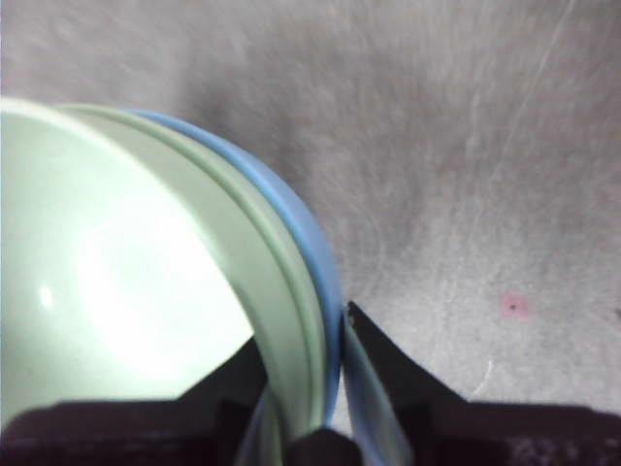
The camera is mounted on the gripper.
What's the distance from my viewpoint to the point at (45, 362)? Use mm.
Approx. 154 mm
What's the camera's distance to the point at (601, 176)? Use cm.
Approx. 16.8 cm
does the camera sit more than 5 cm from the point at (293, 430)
Yep
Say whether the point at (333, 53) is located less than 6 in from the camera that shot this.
Nope
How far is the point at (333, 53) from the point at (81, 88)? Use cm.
Approx. 14.6 cm
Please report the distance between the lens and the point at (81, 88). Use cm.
Approx. 24.5 cm
